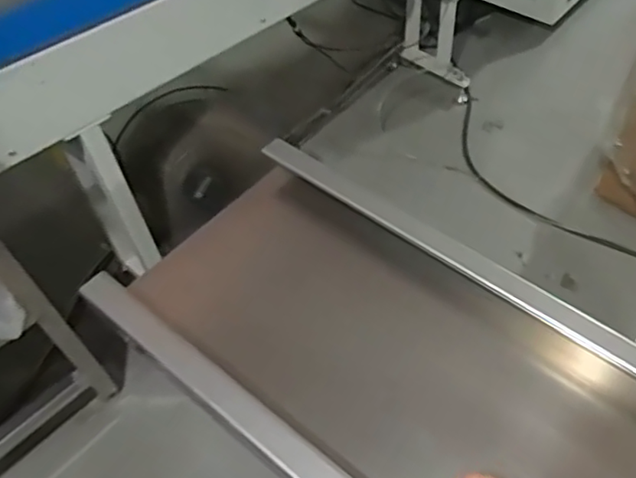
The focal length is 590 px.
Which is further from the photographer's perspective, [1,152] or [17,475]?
[17,475]

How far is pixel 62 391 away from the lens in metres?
1.53

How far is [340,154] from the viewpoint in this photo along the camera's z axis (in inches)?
88.21

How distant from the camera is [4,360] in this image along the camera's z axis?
162.1cm

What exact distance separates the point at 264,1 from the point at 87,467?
1.16 metres

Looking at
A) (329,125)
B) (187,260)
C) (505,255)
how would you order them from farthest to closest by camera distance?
(329,125), (505,255), (187,260)

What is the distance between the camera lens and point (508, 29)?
8.609 ft

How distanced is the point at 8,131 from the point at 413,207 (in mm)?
1225

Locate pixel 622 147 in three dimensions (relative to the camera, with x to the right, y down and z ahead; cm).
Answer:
(91.2, -27.3, 163.1)

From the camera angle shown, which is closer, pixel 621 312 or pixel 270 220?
pixel 270 220

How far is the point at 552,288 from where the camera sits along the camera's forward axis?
176.0 centimetres

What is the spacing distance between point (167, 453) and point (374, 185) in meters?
1.00

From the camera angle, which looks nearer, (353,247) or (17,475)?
(353,247)

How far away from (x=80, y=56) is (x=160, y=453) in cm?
91.1

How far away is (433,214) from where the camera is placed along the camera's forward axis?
6.372 feet

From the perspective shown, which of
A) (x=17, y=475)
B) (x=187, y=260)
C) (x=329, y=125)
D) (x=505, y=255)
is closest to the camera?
(x=187, y=260)

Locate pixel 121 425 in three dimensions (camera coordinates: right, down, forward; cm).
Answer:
(-45.6, 43.8, 159.2)

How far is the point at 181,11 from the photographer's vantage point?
1.26 m

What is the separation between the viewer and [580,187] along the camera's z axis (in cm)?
189.3

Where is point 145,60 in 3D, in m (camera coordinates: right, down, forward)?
(-0.347, -0.375, 1.261)

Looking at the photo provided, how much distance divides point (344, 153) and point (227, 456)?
46.03 inches

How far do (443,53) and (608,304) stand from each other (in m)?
1.13

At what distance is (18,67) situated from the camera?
109.3cm
